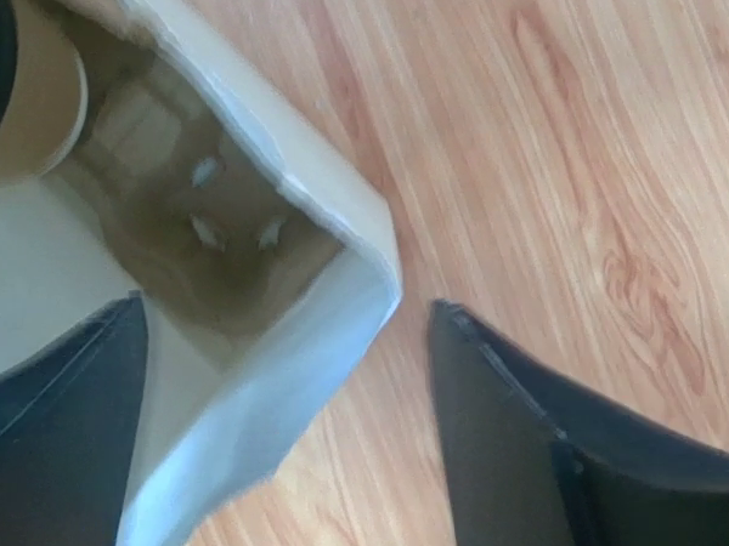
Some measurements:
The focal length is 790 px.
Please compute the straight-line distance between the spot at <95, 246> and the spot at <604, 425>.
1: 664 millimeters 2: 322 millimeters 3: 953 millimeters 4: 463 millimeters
2

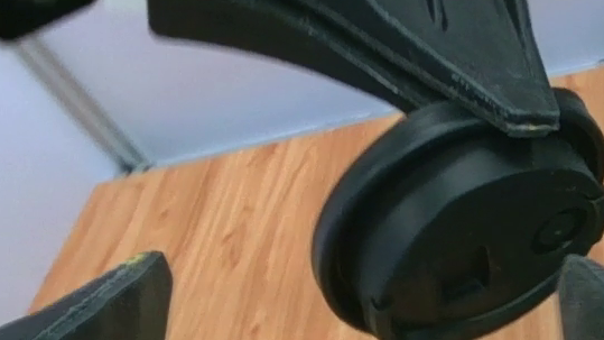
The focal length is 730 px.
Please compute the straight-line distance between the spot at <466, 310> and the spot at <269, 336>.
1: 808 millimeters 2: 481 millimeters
2

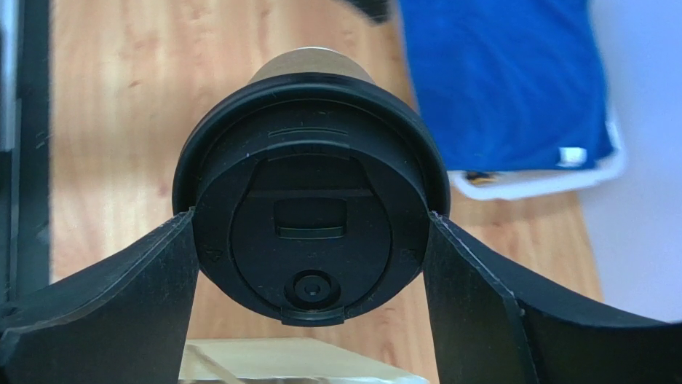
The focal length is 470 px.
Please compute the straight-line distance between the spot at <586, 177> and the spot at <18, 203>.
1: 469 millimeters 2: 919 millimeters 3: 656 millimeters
3

